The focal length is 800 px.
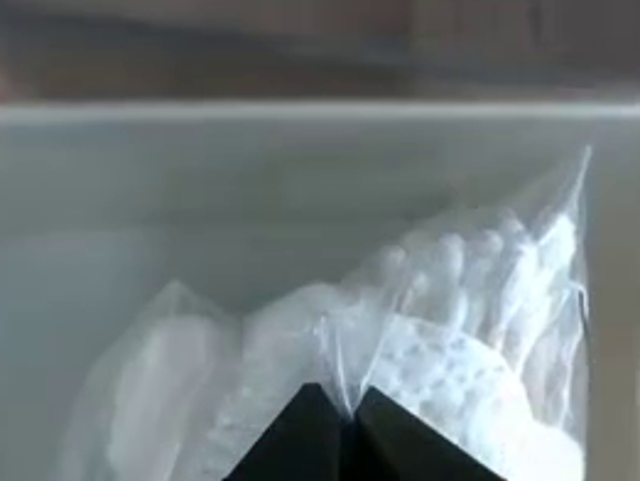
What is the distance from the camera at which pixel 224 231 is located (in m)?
0.180

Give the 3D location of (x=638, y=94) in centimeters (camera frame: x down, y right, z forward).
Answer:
(-3.9, 8.6, 22.4)

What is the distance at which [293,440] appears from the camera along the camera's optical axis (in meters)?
0.084

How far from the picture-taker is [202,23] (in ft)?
0.612

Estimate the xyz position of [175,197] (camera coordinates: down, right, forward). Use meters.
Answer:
(-0.009, -0.031, 0.169)

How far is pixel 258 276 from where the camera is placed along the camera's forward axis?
0.594 feet

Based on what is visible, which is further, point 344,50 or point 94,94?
point 344,50

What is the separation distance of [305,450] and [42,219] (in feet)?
0.347

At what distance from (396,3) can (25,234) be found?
10.5cm

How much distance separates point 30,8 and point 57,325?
0.069m

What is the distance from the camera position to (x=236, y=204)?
0.174 m

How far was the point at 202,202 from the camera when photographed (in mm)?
172

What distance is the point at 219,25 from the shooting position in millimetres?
188

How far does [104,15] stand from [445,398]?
0.117m

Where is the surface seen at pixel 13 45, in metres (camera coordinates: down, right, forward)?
(-0.042, -0.067, 0.173)

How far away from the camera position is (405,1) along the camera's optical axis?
204 mm

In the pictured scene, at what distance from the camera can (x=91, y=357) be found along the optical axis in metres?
0.170

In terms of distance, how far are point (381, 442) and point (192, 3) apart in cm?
13.2

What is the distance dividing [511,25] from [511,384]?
119 millimetres
